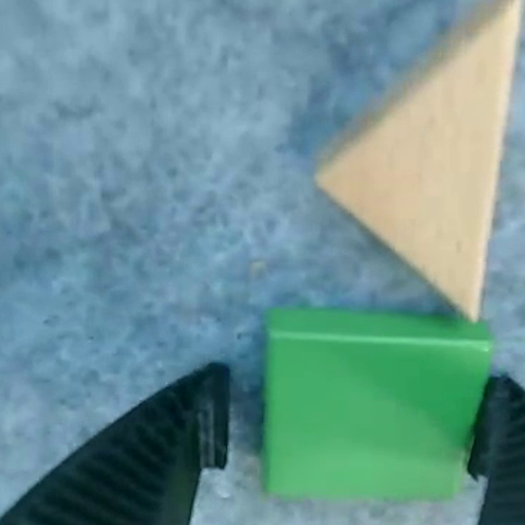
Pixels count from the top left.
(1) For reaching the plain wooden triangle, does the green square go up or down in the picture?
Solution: up
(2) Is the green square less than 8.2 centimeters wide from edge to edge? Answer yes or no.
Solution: Yes
